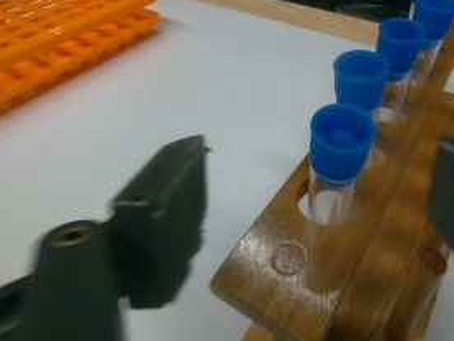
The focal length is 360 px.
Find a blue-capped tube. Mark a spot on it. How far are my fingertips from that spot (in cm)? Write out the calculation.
Where the fingertips would meet: pixel (310, 169), depth ~ 11.2 cm
Blue-capped tube: pixel (343, 128), depth ~ 8.6 cm
Ahead = object depth - fingertip depth = 8.6 - 11.2 = -2.6 cm
Right of the fingertips ~ 0.6 cm
Down from the fingertips ~ -1.2 cm
Straight-line distance = sqrt(ahead**2 + right**2 + down**2) = sqrt((-2.6)**2 + 0.6**2 + (-1.2)**2) = 2.9 cm
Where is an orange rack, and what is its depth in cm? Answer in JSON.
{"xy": [24, 38], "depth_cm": 30.4}
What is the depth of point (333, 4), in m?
1.882
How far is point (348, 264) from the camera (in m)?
0.106
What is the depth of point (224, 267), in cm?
10.6
